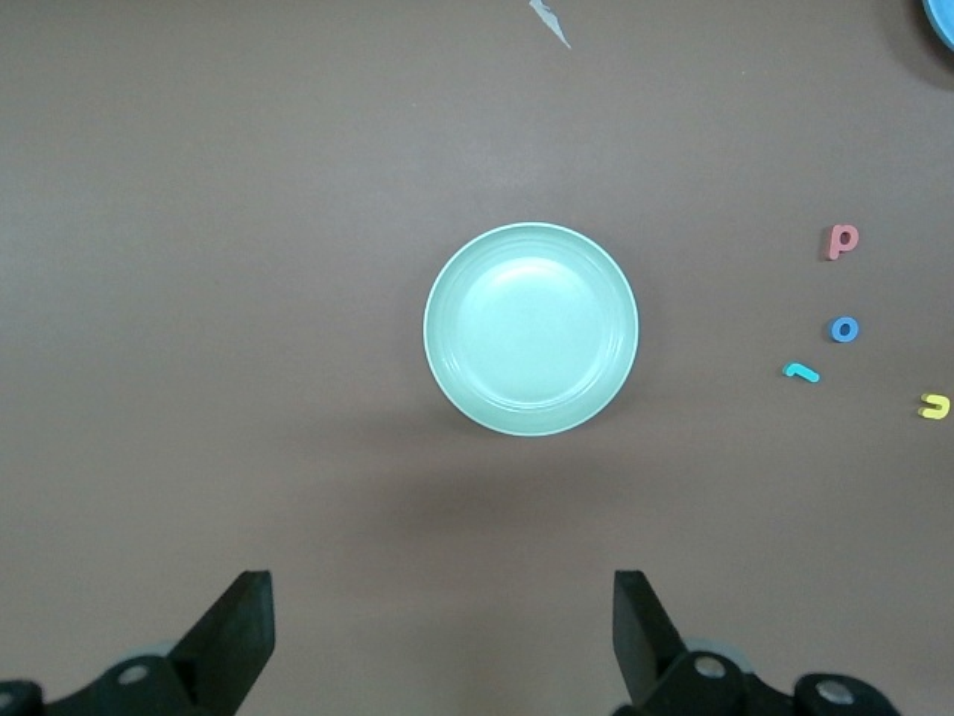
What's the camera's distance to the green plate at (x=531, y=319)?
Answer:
Around 22 inches
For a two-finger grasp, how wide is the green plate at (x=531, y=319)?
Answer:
Around 8 inches
